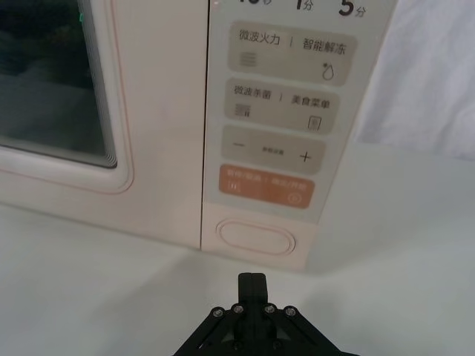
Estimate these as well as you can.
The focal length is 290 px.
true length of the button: 6 centimetres
